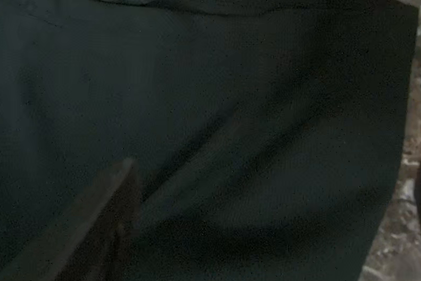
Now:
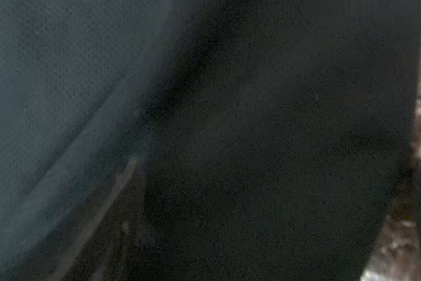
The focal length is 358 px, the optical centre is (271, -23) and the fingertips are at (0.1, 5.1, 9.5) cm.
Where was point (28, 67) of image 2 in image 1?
[159, 105]
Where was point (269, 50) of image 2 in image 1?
[315, 113]
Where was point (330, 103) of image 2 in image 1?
[350, 150]
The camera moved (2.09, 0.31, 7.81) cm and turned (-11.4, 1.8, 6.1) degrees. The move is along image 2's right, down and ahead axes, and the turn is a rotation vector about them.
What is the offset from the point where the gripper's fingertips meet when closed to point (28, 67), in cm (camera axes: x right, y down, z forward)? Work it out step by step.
Same point in image 1: (159, 105)
Lens distortion: small
Without the rotation = (159, 105) rotated by (11.4, -1.8, -6.1) degrees = (163, 41)
Disparity in x = 163 − 28 = 135 px
Pixels from centre = 163 − 271 = -108 px
Depth = (focal length × move right − pixels from centre × move ahead) ÷ disparity = (358 × 2.09 − (-108) × 7.81) ÷ 135 = (748.22 − (-843.48)) ÷ 135 = 1591.7 ÷ 135 = 11.8 cm
Right of the camera ≈ -8.0 cm
Down from the camera ≈ 2.8 cm
From the fingertips = (right, down, depth) − fingertips = (-8.0, 2.8, 11.8) − (0.1, 5.1, 9.5) = (-8.1, -2.3, 2.3) cm
If I closed now, would that point be between the fingertips? no
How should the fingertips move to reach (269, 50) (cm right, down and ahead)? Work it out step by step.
Same point in image 1: (315, 113)
Lens distortion: small
Without the rotation = (315, 113) rotated by (11.4, -1.8, -6.1) degrees = (311, 32)
Disparity in x = 311 − 269 = 42 px
Pixels from centre = 311 − 271 = 40 px
Depth = (focal length × move right − pixels from centre × move ahead) ÷ disparity = (358 × 2.09 − 40 × 7.81) ÷ 42 = (748.22 − 312.4) ÷ 42 = 435.82 ÷ 42 = 10.4 cm
Right of the camera = (x − centre x) × depth ÷ focal length = (269 − 271) × 10.4 ÷ 358 = -0.1 cm
Down from the camera = (y − centre y) × depth ÷ focal length = (50 − (-23)) × 10.4 ÷ 358 = 2.1 cm
From the fingertips = (right, down, depth) − fingertips = (-0.1, 2.1, 10.4) − (0.1, 5.1, 9.5) = (-0.2, -3.0, 0.9) cm
If I closed now, would that point be between the fingertips? no
